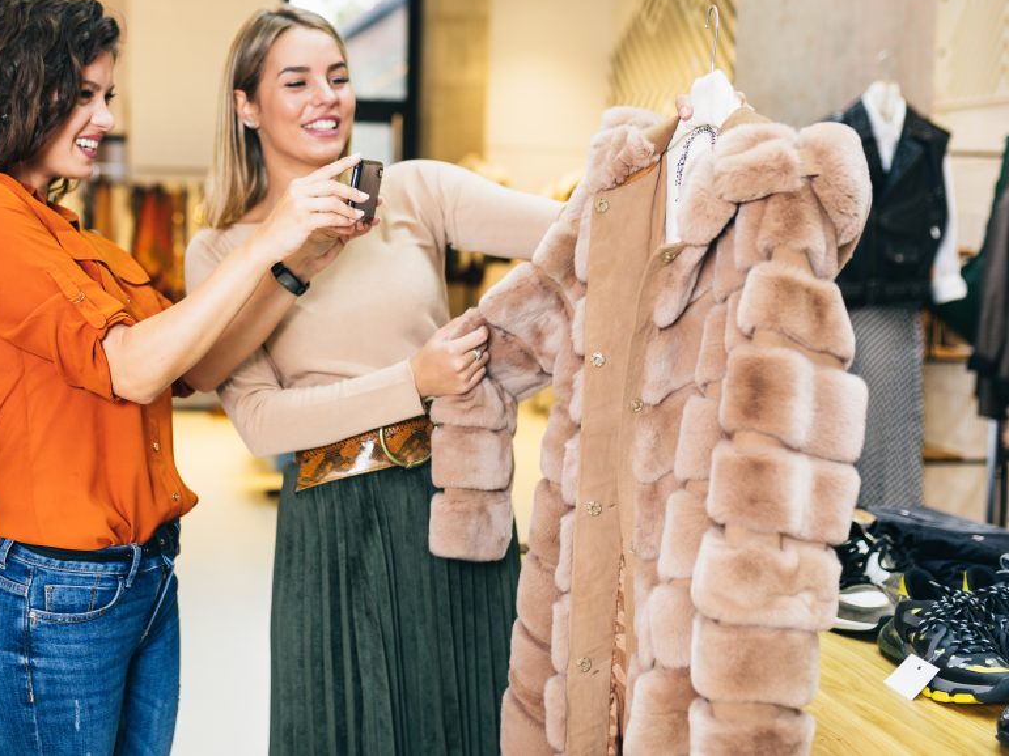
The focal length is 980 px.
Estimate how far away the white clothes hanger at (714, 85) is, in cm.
135.9
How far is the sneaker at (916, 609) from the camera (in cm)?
178.2
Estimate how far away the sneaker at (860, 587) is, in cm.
199.0
